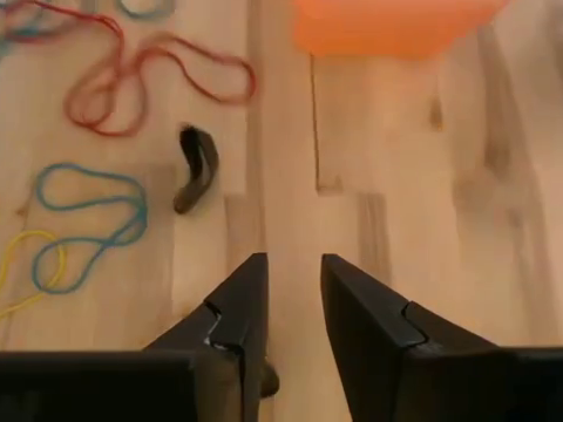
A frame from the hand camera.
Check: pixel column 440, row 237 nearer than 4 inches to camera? no
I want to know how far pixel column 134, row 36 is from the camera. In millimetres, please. approximately 255 millimetres
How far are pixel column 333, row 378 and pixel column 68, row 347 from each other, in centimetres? approximately 15.1 centimetres
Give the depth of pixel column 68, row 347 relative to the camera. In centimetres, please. approximately 21.0 centimetres
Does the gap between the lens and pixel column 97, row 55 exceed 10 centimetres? yes
